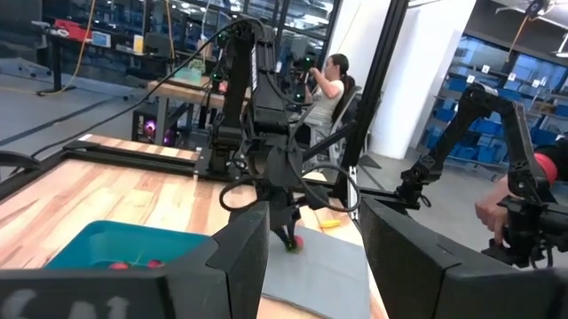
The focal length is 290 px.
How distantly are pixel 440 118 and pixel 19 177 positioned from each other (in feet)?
18.907

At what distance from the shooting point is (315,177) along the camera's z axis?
3.141 feet

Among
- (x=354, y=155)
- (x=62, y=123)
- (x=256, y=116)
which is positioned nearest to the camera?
(x=256, y=116)

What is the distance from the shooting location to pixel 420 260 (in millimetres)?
66

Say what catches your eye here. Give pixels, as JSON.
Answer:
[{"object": "person", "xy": [333, 80]}]

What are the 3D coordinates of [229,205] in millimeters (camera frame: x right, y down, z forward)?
(-137, 102, 686)

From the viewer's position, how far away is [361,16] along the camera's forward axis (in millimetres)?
4399

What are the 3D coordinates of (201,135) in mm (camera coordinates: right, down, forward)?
(-908, -291, 3064)

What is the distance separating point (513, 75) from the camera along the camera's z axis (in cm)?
482.5

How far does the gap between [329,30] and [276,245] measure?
4.630 meters

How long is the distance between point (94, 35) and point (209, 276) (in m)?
4.447

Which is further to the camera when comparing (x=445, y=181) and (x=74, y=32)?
(x=445, y=181)

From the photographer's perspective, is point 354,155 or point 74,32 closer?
point 354,155

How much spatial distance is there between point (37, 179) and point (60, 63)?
4266mm

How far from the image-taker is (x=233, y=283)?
0.205 ft

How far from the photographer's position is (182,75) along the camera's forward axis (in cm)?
229.4

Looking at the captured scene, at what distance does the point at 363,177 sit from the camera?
3.687 m

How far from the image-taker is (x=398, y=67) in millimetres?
4436
